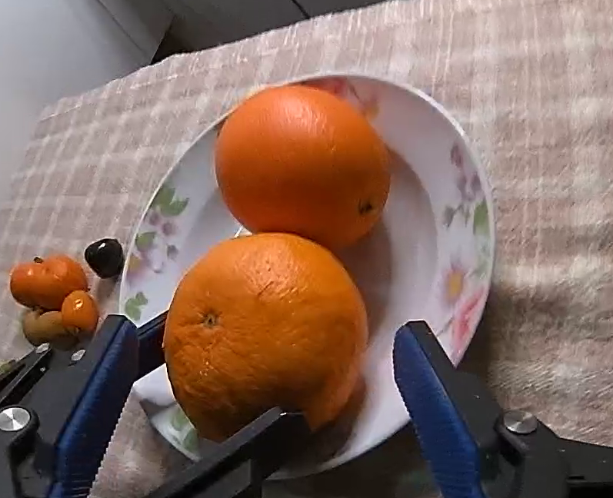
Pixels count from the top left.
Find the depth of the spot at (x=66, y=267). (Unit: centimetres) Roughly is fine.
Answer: 29 cm, roughly.
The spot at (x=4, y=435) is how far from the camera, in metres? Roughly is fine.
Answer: The depth is 0.07 m.
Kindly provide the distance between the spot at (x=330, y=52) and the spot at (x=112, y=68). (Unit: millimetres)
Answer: Approximately 470 mm.
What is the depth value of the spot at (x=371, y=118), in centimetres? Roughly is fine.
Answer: 20 cm or so.
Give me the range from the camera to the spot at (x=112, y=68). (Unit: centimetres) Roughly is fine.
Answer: 61 cm from the camera.
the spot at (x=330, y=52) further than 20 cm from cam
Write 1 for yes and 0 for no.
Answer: 1
